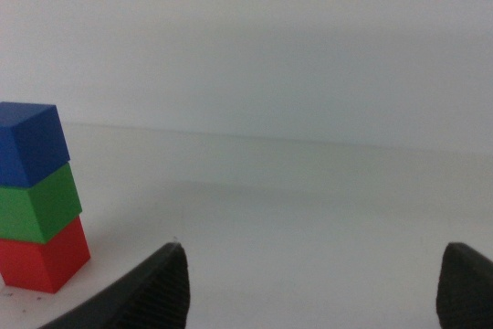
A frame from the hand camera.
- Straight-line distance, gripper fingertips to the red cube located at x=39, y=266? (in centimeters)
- Around 32.2 centimetres
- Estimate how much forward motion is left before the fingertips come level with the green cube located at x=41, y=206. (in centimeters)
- Around 20.2 centimetres
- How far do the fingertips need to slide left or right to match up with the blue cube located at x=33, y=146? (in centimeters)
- Left by 20.7 centimetres
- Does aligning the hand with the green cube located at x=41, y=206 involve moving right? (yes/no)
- No
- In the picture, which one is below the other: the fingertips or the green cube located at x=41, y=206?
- The fingertips
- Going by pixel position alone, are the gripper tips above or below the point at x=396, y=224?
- Below
